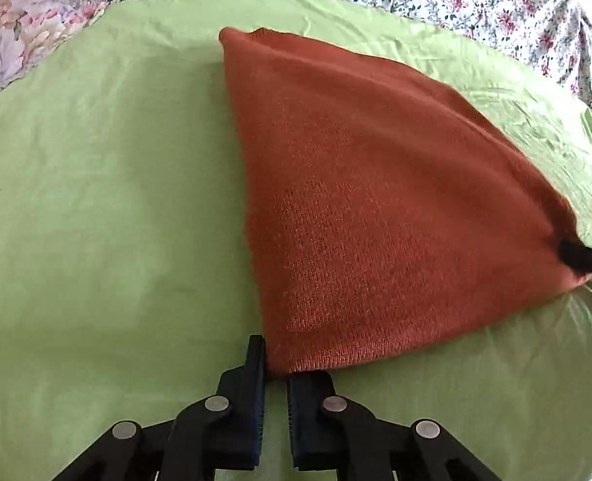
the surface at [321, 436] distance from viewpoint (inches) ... 2.7
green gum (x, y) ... No green gum in view.
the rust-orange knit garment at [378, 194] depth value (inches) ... 5.8
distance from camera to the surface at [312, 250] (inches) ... 5.0
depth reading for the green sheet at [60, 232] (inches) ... 5.5
